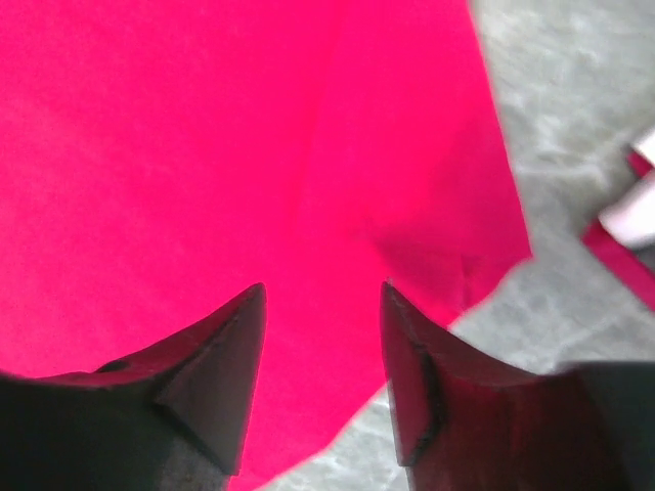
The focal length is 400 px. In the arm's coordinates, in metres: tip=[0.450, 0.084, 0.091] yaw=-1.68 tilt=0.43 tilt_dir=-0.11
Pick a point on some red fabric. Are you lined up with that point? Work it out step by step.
Red fabric: at (201, 148)
Spot straight below the gripper: (327, 220)
Offset right in the image ≈ -0.062 m
Offset up in the image ≈ 0.039 m
Image right, in the arm's axes = (cos(yaw), sin(yaw)) = (cos(-1.68), sin(-1.68)) = (-0.109, -0.994)
Image up, in the arm's axes = (-sin(yaw), cos(yaw)) = (0.994, -0.109)
Move = offset right × image right + offset up × image up = -0.062 × (-0.109, -0.994) + 0.039 × (0.994, -0.109) = (0.046, 0.057) m
Target = tip + move = (0.450, 0.084) + (0.046, 0.057) = (0.496, 0.141) m
Distance to move = √(0.046² + 0.057²) = 0.073 m
Lined up (within 0.02 m)? 0.073 ≥ 0.02, so no
